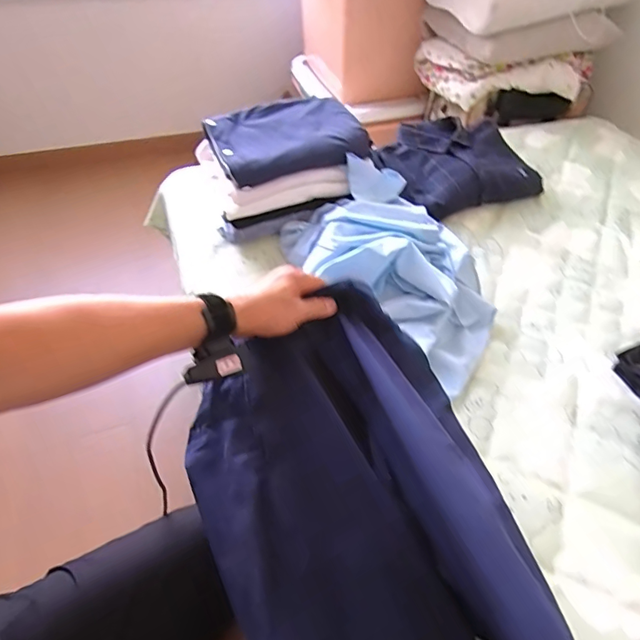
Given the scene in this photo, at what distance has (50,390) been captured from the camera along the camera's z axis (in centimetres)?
38.4

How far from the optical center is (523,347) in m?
0.780

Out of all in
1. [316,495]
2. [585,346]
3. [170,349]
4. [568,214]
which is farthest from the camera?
[568,214]

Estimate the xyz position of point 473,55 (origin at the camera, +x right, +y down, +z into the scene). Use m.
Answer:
(0.406, -0.701, 1.266)

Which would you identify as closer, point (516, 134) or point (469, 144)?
point (469, 144)

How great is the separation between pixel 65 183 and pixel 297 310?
189.3 cm

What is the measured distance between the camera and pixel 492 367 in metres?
0.751

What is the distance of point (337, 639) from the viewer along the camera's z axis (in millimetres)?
486

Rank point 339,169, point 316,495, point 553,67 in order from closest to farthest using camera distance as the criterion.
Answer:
point 316,495, point 339,169, point 553,67

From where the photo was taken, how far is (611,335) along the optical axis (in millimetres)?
798

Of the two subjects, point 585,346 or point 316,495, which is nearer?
point 316,495

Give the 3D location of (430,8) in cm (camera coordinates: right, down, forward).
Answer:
(32.0, -89.8, 137.7)

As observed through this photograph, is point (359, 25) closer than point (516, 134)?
No

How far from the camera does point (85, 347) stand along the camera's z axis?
1.274 ft

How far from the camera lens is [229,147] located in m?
0.875

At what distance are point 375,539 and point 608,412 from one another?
1.381ft

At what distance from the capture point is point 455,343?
0.762 meters

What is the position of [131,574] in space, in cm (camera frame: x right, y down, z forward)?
(-21.6, 29.2, 54.8)

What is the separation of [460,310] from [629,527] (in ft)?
1.220

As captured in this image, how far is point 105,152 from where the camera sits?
80.43 inches

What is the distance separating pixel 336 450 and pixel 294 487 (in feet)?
0.203

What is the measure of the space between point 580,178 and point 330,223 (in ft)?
2.244

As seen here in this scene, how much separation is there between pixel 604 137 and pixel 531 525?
1124 millimetres
